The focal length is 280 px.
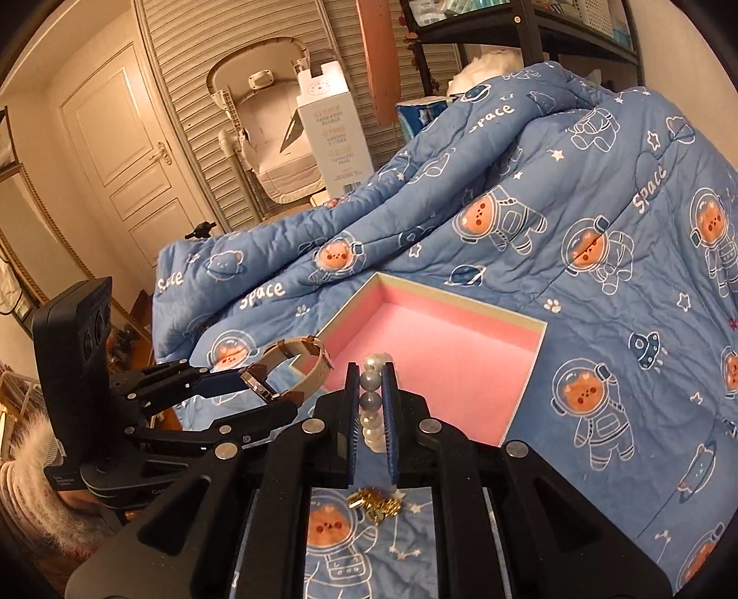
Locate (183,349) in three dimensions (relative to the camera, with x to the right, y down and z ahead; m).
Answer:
(-0.301, 0.085, 0.386)

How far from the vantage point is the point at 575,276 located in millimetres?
274

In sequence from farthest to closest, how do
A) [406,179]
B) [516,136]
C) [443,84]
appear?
[443,84]
[406,179]
[516,136]

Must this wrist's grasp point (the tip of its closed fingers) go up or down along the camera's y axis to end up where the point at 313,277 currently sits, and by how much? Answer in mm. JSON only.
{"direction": "up", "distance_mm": 63}

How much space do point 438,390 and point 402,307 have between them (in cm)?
12.2

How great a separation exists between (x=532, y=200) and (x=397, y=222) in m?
0.173

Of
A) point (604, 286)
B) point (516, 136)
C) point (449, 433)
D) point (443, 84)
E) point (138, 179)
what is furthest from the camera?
point (138, 179)

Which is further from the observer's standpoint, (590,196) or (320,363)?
(590,196)

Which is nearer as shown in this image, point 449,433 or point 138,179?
point 449,433

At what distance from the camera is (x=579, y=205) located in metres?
0.239

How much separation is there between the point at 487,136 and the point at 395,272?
9.16 inches

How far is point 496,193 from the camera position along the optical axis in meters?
0.293

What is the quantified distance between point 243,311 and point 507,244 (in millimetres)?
357

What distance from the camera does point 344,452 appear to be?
0.072m

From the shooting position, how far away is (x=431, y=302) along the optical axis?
0.306m

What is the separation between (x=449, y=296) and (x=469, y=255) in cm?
8.9

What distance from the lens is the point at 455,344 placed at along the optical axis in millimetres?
290

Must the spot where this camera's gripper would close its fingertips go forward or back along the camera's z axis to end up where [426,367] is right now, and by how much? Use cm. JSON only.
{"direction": "forward", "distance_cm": 15.1}

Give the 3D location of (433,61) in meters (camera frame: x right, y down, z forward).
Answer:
(0.381, -1.372, 1.197)

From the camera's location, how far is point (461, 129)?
0.366 m

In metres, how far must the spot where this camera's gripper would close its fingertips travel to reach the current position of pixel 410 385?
0.156

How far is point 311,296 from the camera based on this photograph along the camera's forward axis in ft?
1.289

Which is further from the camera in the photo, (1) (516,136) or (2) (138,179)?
(2) (138,179)

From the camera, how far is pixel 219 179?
1.226 meters

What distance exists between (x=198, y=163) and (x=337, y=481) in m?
1.576

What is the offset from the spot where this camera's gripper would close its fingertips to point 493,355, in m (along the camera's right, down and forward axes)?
(0.127, 0.023, 0.138)

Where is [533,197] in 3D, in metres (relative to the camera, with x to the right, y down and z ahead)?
(0.180, -0.109, 0.259)
